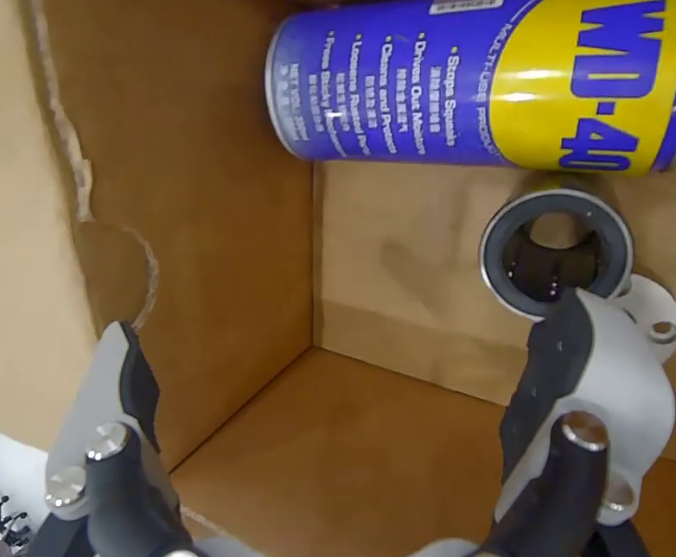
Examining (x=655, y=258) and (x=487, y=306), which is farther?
(x=487, y=306)

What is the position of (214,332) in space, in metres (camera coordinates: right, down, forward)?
(-0.066, 0.029, 0.214)

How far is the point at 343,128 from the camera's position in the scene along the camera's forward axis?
0.177m

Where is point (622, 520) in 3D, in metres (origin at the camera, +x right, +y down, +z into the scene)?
(0.052, 0.045, 0.070)

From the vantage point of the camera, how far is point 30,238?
0.149m

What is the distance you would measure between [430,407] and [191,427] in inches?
5.53

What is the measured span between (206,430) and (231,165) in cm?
14.0

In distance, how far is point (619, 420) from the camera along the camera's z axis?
0.071 m

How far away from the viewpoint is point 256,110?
209mm

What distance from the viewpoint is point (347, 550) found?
170 millimetres

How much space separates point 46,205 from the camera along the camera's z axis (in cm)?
14.1

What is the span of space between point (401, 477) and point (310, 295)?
0.445 feet

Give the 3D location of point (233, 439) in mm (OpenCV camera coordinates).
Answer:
(-60, 91, 226)

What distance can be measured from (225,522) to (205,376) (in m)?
0.071

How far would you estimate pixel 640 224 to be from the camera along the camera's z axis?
186 millimetres

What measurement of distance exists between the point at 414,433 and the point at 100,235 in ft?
0.609

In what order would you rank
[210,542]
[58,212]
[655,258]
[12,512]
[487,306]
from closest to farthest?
[210,542] → [58,212] → [655,258] → [487,306] → [12,512]

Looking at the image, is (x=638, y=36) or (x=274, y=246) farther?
(x=274, y=246)

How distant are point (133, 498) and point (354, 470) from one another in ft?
0.523

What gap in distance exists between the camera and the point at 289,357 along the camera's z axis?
0.283 metres

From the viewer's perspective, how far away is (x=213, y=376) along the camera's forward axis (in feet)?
0.717

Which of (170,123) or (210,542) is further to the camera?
(170,123)

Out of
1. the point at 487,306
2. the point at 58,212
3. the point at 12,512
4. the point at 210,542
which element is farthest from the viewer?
the point at 12,512
